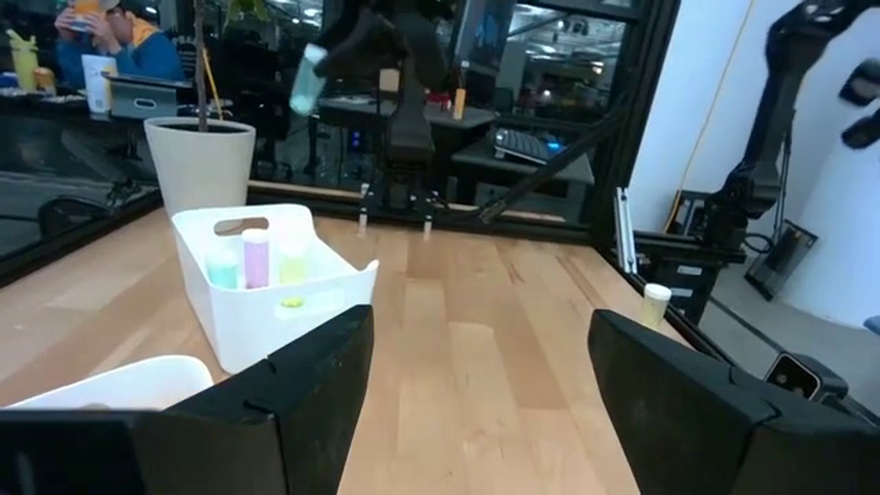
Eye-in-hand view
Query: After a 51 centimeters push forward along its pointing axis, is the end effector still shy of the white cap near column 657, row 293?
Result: No
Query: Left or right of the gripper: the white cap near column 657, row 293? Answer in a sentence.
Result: To reach the white cap near column 657, row 293, the hand has to go right.
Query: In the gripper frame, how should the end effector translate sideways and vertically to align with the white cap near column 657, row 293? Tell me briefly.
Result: Go 21.8 centimeters right and 14.9 centimeters down.
